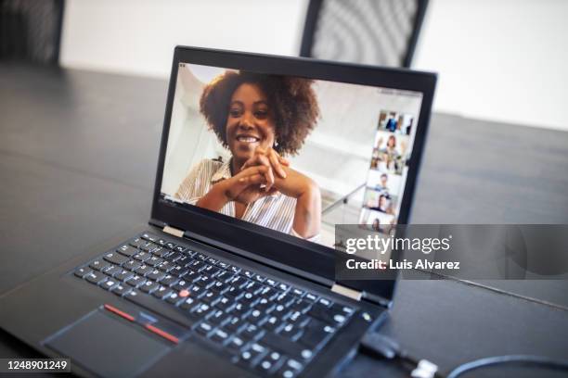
I'd like to know the width of the laptop lid. I need it in cm.
29.3 centimetres
Report the depth value at the laptop lid. I need it in cm.
72.4 centimetres
I'm wondering how far the laptop lid at (303, 138) is from the space bar at (159, 308). I need it in cm.
24.0 centimetres
Work out how far the space bar is from the camera's viewpoint. I need it in cm.
65.1 centimetres
